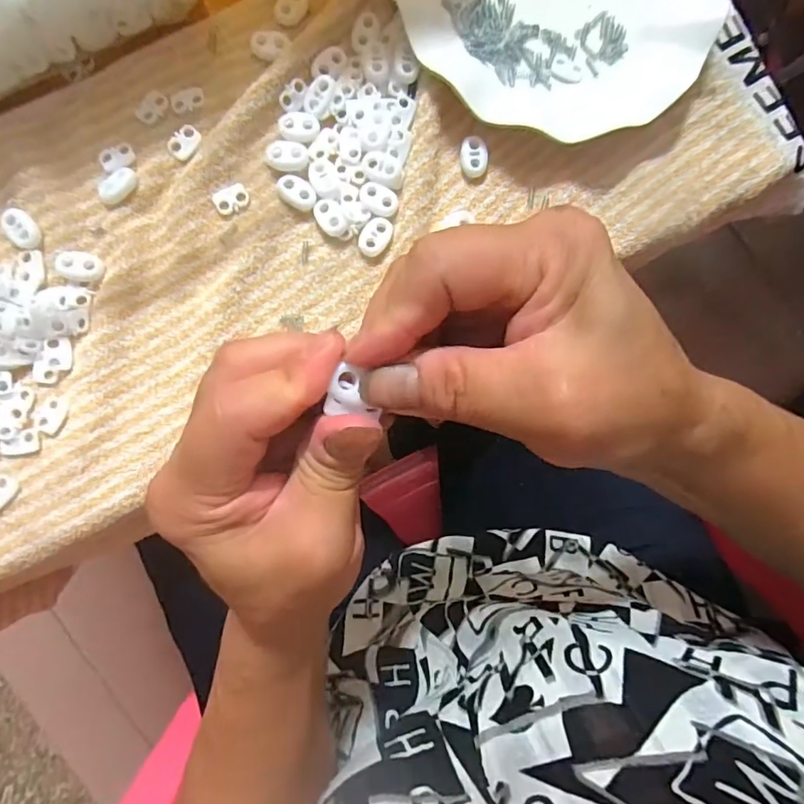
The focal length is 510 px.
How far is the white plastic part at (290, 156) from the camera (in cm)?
28.0
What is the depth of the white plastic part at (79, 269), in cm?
26.9
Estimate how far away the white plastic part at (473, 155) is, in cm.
29.2
